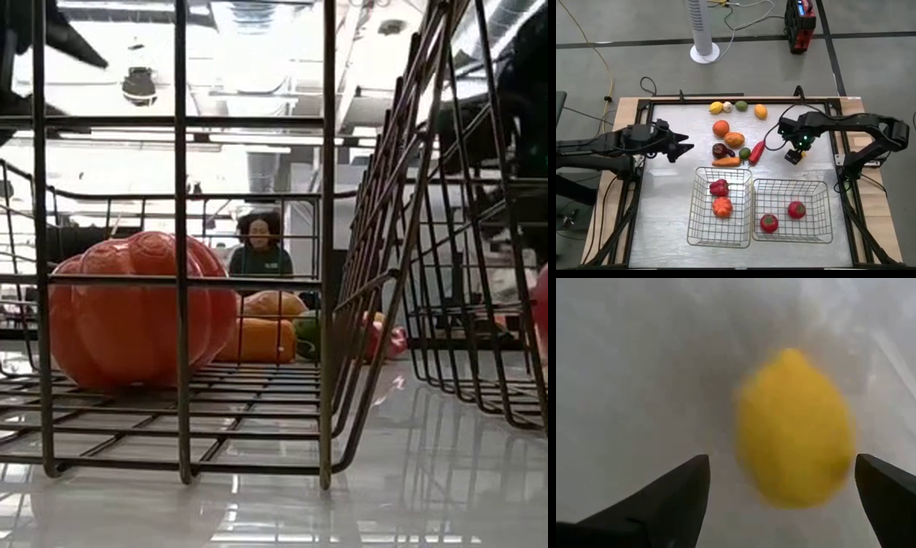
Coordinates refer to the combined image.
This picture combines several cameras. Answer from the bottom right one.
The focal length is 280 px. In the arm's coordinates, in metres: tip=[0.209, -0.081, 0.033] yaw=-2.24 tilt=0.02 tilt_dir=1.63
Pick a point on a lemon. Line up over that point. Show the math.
Lemon: pixel (794, 429)
Where the gripper would land: (782, 453)
Error right in the picture ≈ 0.005 m
Error up in the picture ≈ 0.010 m
Picture right, in the arm's axes = (cos(yaw), sin(yaw)) = (cos(-2.24), sin(-2.24)) = (-0.620, -0.784)
Picture up, in the arm's axes = (-sin(yaw), cos(yaw)) = (0.784, -0.620)
Move = error right * picture right + error up * picture up = 0.005 * (-0.620, -0.784) + 0.010 * (0.784, -0.620) = (0.005, -0.010) m
Goal = tip + move = (0.209, -0.081) + (0.005, -0.010) = (0.214, -0.091) m
Length of the move = sqrt(0.005^2 + (-0.010)^2) = 0.011 m
Lined up already (within 0.02 m)? 0.011 < 0.02, so yes
